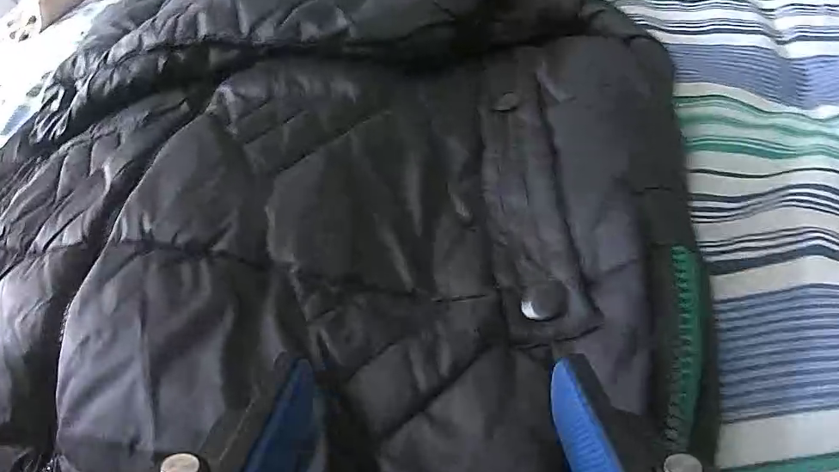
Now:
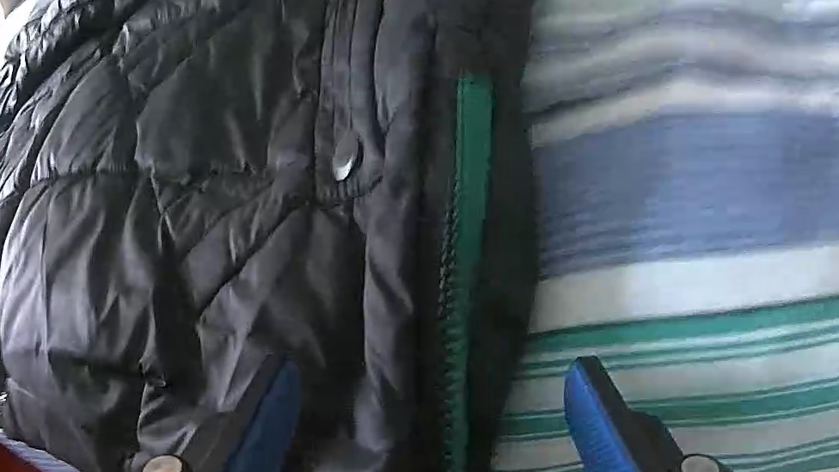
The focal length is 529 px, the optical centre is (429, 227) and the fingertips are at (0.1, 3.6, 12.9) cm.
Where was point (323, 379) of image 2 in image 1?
out of view
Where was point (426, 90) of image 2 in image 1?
[648, 254]
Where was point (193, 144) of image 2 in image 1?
[348, 249]
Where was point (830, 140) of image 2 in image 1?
out of view
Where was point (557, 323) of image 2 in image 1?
[733, 462]
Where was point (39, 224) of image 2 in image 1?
[132, 297]
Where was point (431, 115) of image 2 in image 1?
[654, 279]
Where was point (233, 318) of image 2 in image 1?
[431, 455]
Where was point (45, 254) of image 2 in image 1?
[147, 337]
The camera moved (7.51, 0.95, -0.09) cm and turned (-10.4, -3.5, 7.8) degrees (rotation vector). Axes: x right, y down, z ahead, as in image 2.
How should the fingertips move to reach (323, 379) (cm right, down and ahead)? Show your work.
Match in image 1: out of view, so can't triangulate
Depth ≈ 13.6 cm
Right of the camera ≈ -2.8 cm
Down from the camera ≈ 4.1 cm
Offset = (right, down, depth) - fingertips = (-2.8, 4.1, 13.6) - (0.1, 3.6, 12.9) = (-2.9, 0.5, 0.7) cm
If I closed now, would that point be between the fingertips? maybe
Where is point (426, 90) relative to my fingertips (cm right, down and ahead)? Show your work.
Match in image 1: (648, 254)
Lens distortion: small
Without the rotation = (648, 254) rotated by (10.4, 3.5, -7.8) degrees = (685, 124)
Shift in x = 685 - 426 = 259 px
Pixels from centre = 685 - 429 = 256 px
Depth = (focal length * move right - pixels from centre * move ahead) / shift = (529 * 7.51 - 256 * (-0.09)) / 259 = (3972.79 - (-23.04)) / 259 = 3995.83 / 259 = 15.4 cm
Right of the camera = (x - centre x) * depth / focal length = (426 - 429) * 15.4 / 529 = -0.1 cm
Down from the camera = (y - centre y) * depth / focal length = (90 - 227) * 15.4 / 529 = -4.0 cm
Offset = (right, down, depth) - fingertips = (-0.1, -4.0, 15.4) - (0.1, 3.6, 12.9) = (-0.2, -7.6, 2.5) cm
If I closed now, would that point be between the fingertips? no
